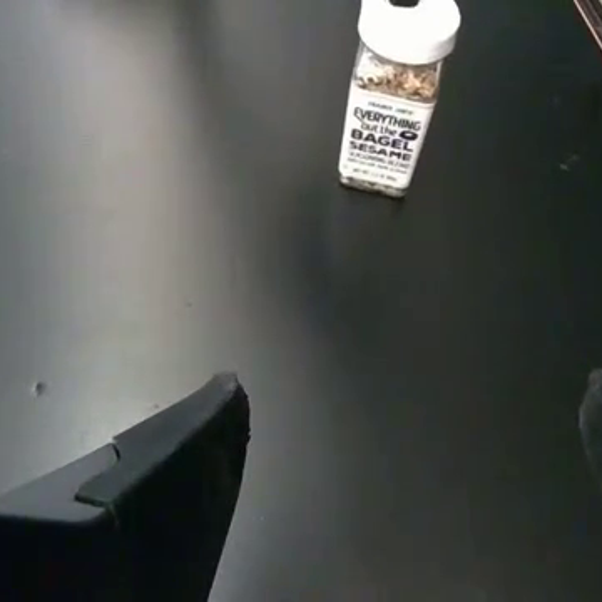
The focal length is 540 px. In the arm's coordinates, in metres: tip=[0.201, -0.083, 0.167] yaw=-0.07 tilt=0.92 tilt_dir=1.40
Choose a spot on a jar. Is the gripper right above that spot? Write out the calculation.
Jar: at (397, 91)
Going straight down, the gripper lands at: (342, 534)
Offset right in the image ≈ 0.011 m
Offset up in the image ≈ 0.180 m
Image right, in the arm's axes = (cos(yaw), sin(yaw)) = (cos(-0.07), sin(-0.07)) = (0.998, -0.070)
Image up, in the arm's axes = (-sin(yaw), cos(yaw)) = (0.070, 0.998)
Move = offset right * image right + offset up * image up = 0.011 * (0.998, -0.070) + 0.180 * (0.070, 0.998) = (0.024, 0.179) m
Goal = tip + move = (0.201, -0.083) + (0.024, 0.179) = (0.225, 0.096) m
Distance to move = sqrt(0.024^2 + 0.179^2) = 0.181 m
Lined up (within 0.02 m)? 0.181 >= 0.02, so no
